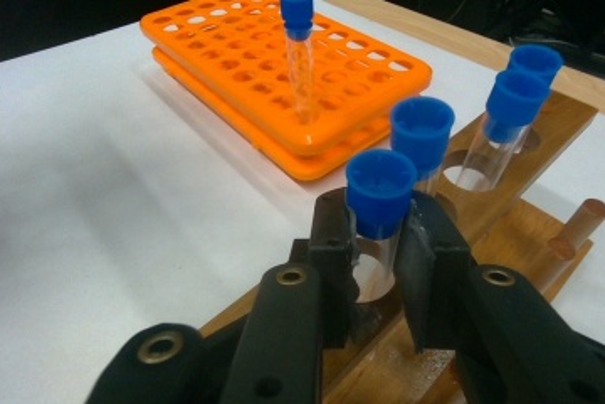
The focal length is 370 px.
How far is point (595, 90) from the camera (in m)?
0.359
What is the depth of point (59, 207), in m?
0.241
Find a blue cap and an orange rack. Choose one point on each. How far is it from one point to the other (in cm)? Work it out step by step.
Blue cap: pixel (380, 172), depth ≈ 7.5 cm
Orange rack: pixel (217, 37), depth ≈ 30.5 cm
Difference across the image ≈ 17.1 cm
Depth difference = 30.5 − 7.5 = 23.0 cm
Straight-line distance = √(difference across the image² + depth difference²) = √(17.1² + 23.0²) = 28.7 cm
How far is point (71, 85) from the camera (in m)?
0.343
